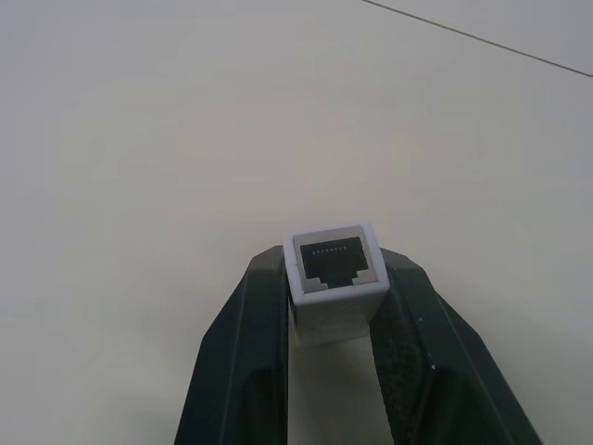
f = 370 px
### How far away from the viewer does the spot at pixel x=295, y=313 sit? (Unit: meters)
0.080 m

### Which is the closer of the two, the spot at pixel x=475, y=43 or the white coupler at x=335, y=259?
the white coupler at x=335, y=259

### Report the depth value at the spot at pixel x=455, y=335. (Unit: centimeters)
6.2 cm

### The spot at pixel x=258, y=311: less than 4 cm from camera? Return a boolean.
false

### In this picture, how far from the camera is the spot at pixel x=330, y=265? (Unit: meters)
0.078 m

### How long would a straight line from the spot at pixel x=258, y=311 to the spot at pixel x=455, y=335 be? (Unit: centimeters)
3.5 cm

